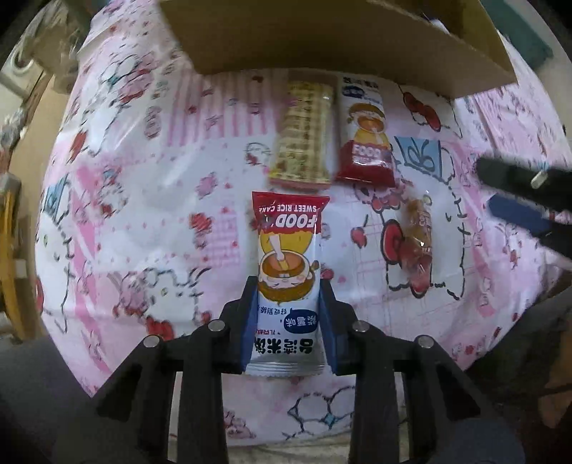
Along the camera's viewing axis, pixel [296, 360] is 10.0cm out.
Pixel [151, 167] and pixel [191, 146] are 3.3cm apart.
Along the camera's viewing axis, pixel [151, 167] is 12.9cm out.
The direct distance between pixel [296, 360] and pixel [379, 56] works out to 21.6cm.
